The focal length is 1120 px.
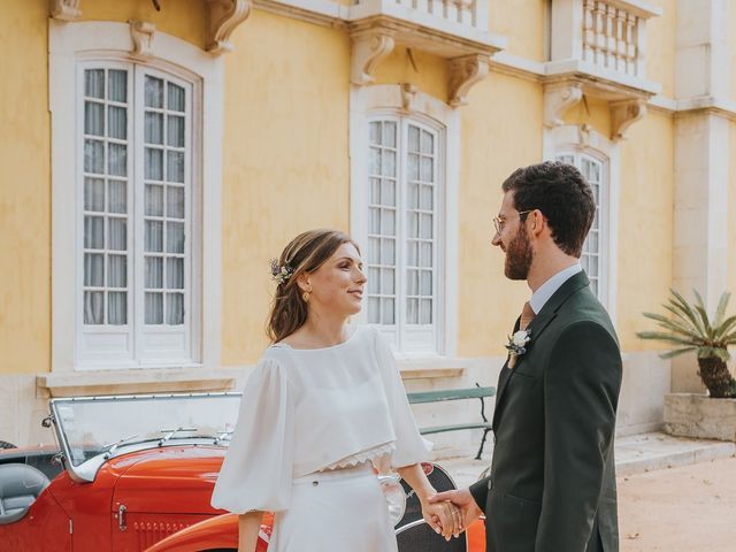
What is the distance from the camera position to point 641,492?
1150 centimetres

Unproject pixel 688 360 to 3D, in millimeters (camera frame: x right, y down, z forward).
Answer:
(4905, 1294, 17094)

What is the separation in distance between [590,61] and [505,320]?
3734 mm

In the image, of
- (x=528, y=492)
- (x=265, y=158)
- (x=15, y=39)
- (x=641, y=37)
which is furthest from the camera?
(x=641, y=37)

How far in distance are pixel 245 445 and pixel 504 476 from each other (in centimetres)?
87

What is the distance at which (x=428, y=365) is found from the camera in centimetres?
1253

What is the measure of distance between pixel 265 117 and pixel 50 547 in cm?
632

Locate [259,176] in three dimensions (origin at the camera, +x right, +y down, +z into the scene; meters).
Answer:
(-1.07, -0.98, 11.00)

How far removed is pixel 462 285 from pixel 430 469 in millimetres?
8910

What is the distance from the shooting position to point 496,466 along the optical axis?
329 cm

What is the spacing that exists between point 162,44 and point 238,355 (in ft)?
9.87

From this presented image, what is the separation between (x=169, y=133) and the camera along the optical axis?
1033 cm

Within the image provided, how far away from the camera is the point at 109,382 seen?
30.9 feet

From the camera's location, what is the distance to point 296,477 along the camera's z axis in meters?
3.63

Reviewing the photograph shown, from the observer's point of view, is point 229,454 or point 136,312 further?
point 136,312

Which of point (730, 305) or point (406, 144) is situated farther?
point (730, 305)

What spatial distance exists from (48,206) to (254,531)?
626 centimetres

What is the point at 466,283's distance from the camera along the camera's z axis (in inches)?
530

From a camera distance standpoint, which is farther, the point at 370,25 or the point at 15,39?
the point at 370,25

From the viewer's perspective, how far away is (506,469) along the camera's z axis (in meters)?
3.22

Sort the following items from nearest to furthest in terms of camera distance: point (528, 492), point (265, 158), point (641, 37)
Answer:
point (528, 492) < point (265, 158) < point (641, 37)

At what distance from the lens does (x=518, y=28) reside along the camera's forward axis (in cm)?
1420

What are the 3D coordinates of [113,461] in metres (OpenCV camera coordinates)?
(-1.23, 0.90, 5.39)
